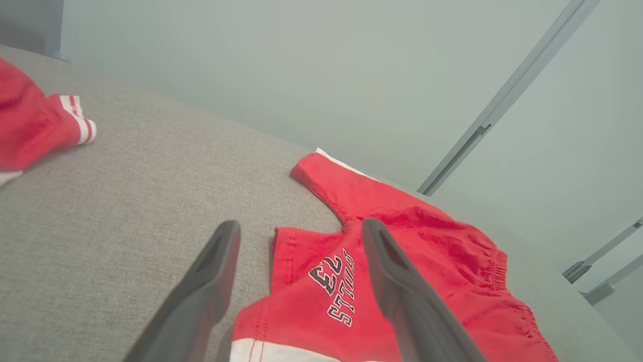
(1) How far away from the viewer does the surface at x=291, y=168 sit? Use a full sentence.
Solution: From the lens, the surface at x=291, y=168 is about 38.2 centimetres away.
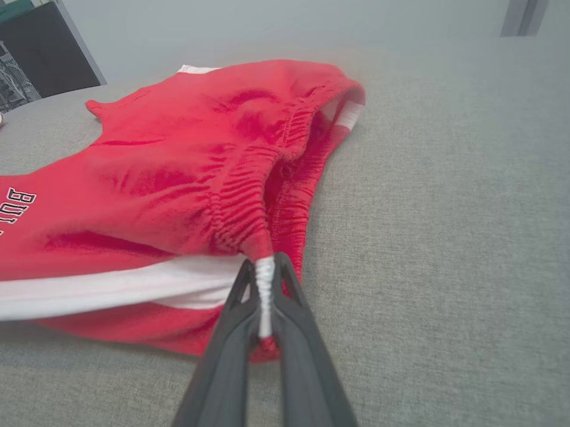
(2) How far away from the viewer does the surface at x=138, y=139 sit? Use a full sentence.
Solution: From the lens, the surface at x=138, y=139 is about 24.9 centimetres away.
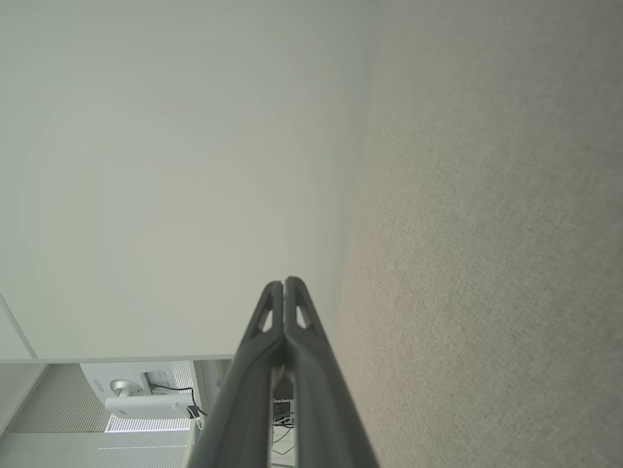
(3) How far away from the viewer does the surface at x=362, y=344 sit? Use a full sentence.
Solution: From the lens, the surface at x=362, y=344 is about 40.3 centimetres away.
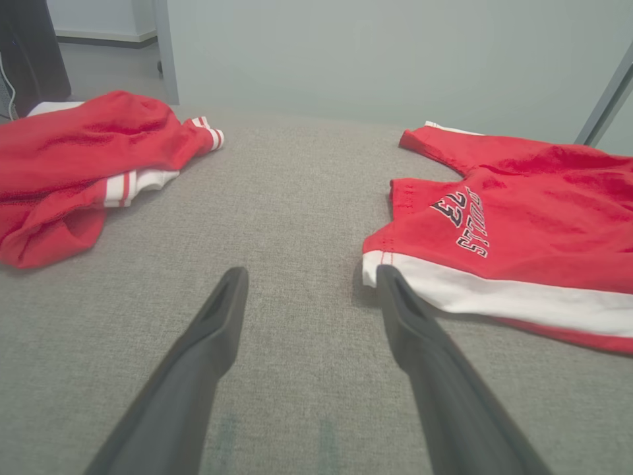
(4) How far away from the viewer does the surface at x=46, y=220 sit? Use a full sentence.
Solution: From the lens, the surface at x=46, y=220 is about 18.5 centimetres away.
